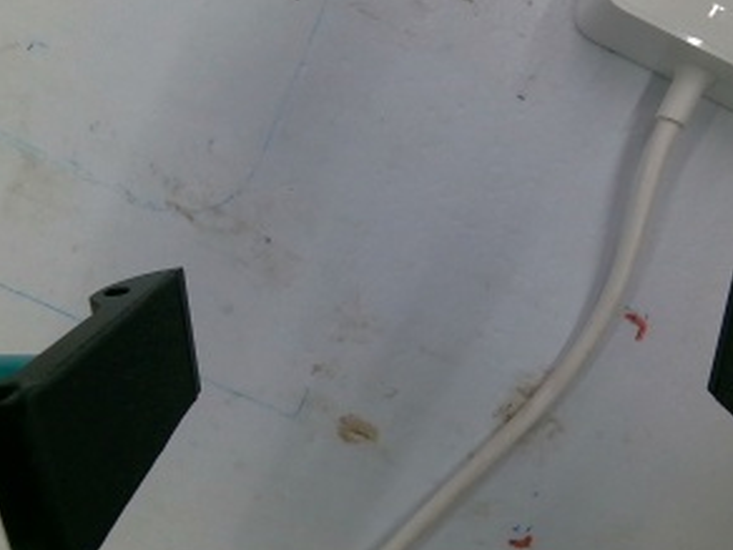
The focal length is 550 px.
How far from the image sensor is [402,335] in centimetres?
20.1

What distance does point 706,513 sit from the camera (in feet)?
0.648

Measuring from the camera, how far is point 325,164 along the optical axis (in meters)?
0.198

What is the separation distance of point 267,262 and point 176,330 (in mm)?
108

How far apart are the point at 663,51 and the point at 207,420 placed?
0.676 ft

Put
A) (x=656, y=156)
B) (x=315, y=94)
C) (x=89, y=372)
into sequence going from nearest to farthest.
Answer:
(x=89, y=372) → (x=656, y=156) → (x=315, y=94)

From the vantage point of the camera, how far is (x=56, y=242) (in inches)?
8.31

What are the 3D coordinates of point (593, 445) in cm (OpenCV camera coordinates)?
(8.6, 6.4, 19.9)

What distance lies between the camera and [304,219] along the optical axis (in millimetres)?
201

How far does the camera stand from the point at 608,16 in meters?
0.164

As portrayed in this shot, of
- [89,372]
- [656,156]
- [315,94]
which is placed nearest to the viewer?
[89,372]

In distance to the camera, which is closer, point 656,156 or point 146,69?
point 656,156

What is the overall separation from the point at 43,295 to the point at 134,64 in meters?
0.093

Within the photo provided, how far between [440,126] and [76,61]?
13.4 centimetres

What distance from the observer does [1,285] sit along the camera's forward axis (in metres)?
0.215

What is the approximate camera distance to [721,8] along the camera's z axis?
152 mm

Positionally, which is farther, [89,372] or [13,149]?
[13,149]

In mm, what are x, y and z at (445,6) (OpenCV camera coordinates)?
(28, -93, 187)

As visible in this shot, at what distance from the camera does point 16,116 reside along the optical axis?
0.680 ft

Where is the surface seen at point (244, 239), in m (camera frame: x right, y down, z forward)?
(-0.044, -0.013, 0.204)

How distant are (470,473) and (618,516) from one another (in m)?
0.060

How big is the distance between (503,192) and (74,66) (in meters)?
0.162

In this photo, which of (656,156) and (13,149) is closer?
(656,156)
